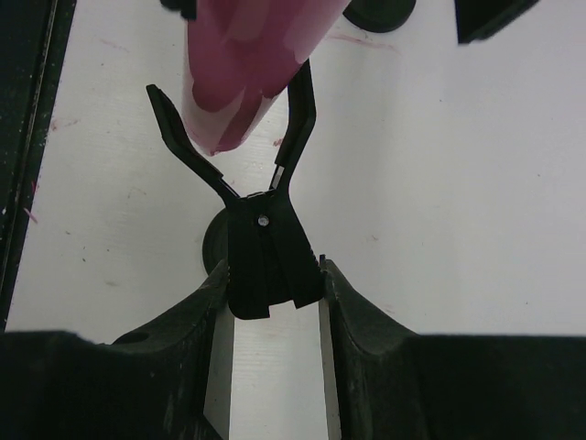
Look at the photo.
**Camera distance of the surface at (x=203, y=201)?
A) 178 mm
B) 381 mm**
B)

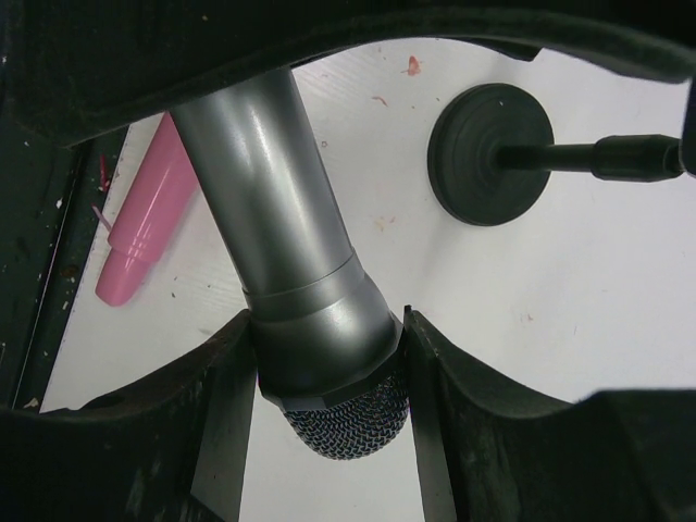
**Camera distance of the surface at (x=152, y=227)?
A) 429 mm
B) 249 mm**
B)

